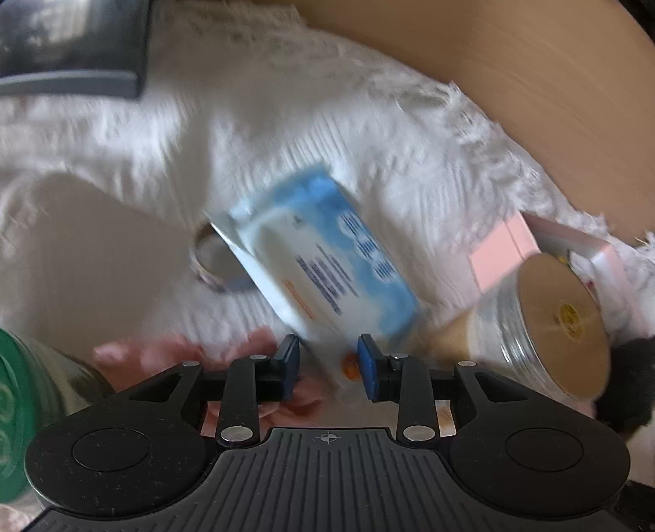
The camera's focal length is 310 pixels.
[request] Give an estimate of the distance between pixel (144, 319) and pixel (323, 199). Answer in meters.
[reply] 0.130 meters.
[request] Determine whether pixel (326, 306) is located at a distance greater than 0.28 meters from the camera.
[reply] No.
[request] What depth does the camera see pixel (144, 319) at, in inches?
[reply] 6.0 inches.
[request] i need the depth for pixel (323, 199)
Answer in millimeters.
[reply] 192 millimeters.
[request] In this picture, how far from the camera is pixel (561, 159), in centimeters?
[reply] 24.2 centimeters.
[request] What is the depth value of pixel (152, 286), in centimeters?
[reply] 16.2 centimeters.
